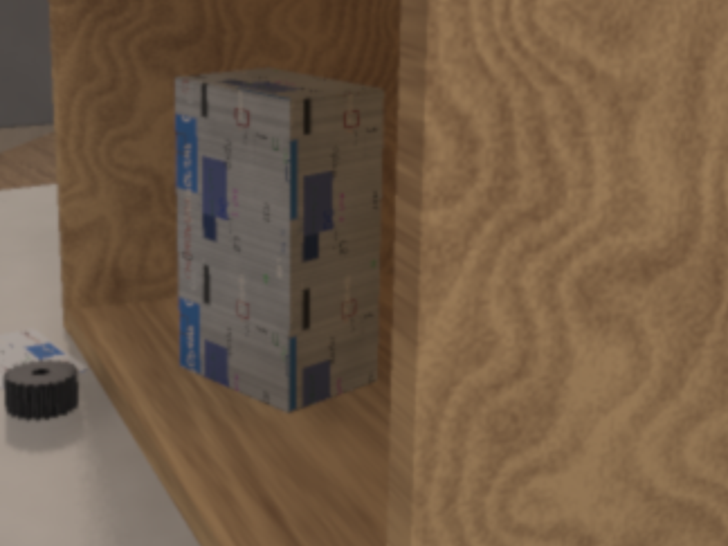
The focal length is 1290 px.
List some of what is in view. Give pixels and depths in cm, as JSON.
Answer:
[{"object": "card", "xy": [10, 353], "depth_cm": 82.4}]

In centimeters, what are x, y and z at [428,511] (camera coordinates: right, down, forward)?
(1.8, 6.8, 37.1)

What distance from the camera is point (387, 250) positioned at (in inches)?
36.82

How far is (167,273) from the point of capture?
0.875 meters

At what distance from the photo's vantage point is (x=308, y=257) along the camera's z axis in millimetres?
682

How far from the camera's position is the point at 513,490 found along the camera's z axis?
14.99 inches

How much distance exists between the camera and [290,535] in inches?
22.53

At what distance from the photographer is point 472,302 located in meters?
0.357

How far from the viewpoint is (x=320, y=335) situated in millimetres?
701

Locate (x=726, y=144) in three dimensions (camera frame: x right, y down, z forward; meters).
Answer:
(0.108, -0.038, 0.377)

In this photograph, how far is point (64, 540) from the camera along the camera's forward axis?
603 mm
